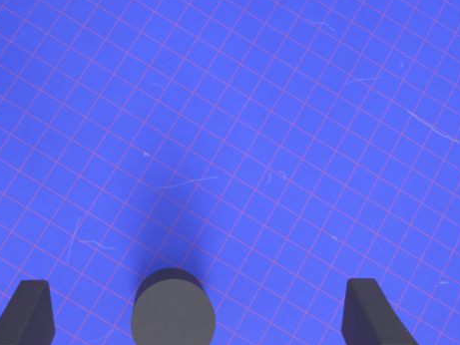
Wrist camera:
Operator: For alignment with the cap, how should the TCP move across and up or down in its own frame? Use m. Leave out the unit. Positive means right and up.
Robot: [-0.008, -0.010]
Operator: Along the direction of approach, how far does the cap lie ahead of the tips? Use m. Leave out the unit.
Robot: 0.007
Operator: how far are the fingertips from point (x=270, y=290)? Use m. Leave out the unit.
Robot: 0.047
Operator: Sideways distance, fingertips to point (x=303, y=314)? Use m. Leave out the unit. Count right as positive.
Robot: 0.038
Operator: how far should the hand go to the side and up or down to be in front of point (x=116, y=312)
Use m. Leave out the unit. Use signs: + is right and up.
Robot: [-0.028, -0.024]
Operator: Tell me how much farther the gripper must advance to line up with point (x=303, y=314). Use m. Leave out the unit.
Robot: 0.031
